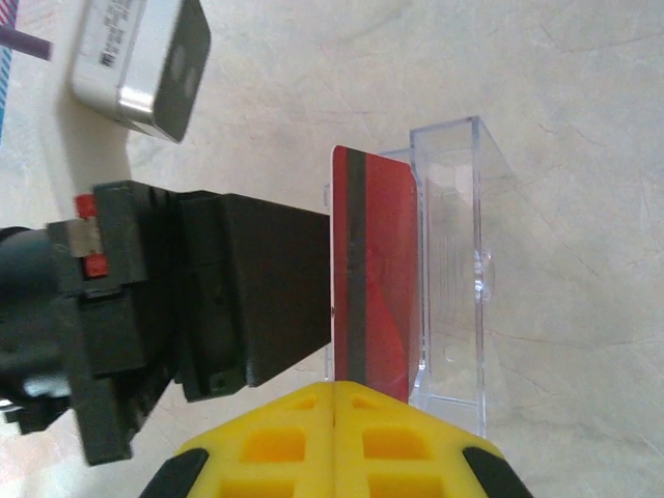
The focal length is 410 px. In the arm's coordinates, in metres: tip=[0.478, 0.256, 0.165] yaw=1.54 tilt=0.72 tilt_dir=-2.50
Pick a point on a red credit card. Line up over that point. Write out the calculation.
Red credit card: pixel (384, 287)
Spot straight below the gripper: (376, 380)
Offset right in the image ~ 0.002 m
Offset up in the image ~ 0.026 m
Image right, in the arm's axes = (cos(yaw), sin(yaw)) = (cos(1.54), sin(1.54)) = (0.031, 1.000)
Image up, in the arm's axes = (-sin(yaw), cos(yaw)) = (-1.000, 0.031)
Move = offset right * image right + offset up * image up = 0.002 * (0.031, 1.000) + 0.026 * (-1.000, 0.031) = (-0.026, 0.003) m
New position = tip + move = (0.478, 0.256) + (-0.026, 0.003) = (0.452, 0.259) m
Distance to move = sqrt((-0.026)**2 + 0.003**2) = 0.026 m
Lined up already (within 0.02 m)? 0.026 >= 0.02, so no
